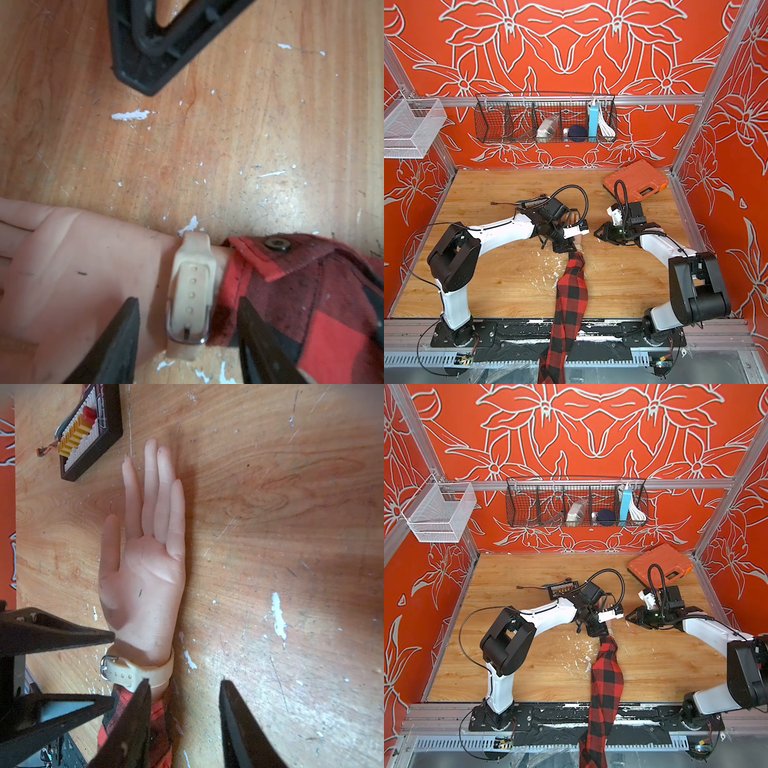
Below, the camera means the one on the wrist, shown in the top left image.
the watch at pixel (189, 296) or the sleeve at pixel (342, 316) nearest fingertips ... The watch.
